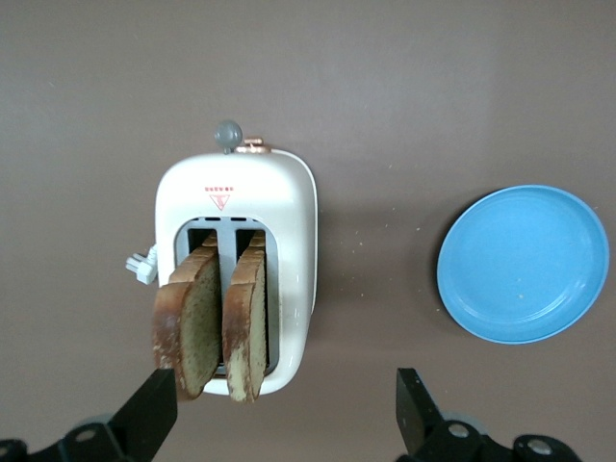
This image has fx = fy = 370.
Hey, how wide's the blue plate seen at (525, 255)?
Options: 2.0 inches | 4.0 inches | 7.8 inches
7.8 inches
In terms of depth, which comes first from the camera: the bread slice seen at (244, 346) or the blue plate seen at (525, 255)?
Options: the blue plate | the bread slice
the bread slice
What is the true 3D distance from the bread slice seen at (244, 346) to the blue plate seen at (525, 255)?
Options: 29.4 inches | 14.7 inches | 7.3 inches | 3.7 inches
14.7 inches
